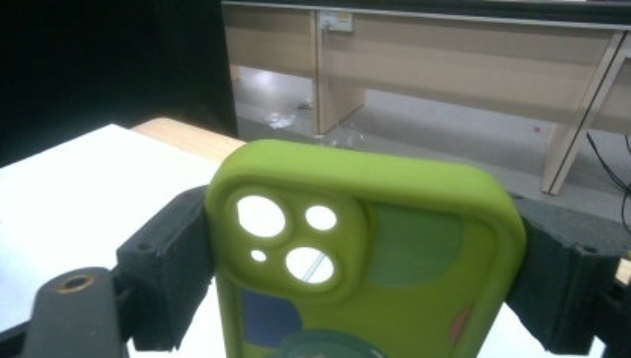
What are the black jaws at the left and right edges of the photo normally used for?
Gripping objects

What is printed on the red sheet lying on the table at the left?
The sheet is white and looks blank

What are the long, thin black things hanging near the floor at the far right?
Cables

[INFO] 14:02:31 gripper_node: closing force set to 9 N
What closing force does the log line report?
9 N

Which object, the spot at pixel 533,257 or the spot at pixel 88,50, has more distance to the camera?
The spot at pixel 88,50.

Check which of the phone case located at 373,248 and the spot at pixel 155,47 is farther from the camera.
The spot at pixel 155,47.

